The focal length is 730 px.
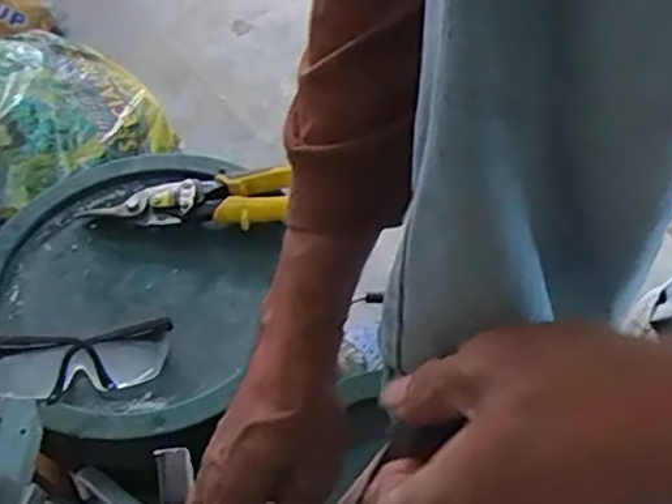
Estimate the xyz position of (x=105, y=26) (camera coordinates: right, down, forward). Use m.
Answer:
(-0.456, -0.445, 1.426)

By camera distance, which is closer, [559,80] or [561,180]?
[559,80]

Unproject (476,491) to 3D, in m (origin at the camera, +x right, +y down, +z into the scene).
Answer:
(0.048, 0.081, 0.250)

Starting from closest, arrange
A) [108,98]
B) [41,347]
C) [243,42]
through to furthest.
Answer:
[41,347]
[108,98]
[243,42]

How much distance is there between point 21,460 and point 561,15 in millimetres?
485

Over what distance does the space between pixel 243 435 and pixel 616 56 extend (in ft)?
0.887

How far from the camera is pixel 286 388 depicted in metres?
0.390

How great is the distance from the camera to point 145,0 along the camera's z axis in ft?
4.981

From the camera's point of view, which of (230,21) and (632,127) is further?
(230,21)

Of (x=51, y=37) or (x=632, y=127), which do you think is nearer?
(x=632, y=127)

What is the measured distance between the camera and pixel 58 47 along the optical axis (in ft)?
4.008

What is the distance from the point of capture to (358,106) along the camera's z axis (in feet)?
1.204

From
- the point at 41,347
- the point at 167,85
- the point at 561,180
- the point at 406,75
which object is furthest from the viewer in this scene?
the point at 167,85

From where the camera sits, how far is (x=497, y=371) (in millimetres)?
257

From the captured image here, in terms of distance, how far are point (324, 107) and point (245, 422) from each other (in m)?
0.174

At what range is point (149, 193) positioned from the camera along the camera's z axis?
681 mm

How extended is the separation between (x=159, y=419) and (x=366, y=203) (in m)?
0.264

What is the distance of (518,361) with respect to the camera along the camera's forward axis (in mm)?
254

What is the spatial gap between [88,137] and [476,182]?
3.140 feet

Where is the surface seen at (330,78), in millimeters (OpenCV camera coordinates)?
(-3, -85, 362)

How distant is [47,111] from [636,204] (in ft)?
3.243

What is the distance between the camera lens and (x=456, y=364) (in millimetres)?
278

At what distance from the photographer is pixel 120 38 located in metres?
1.399
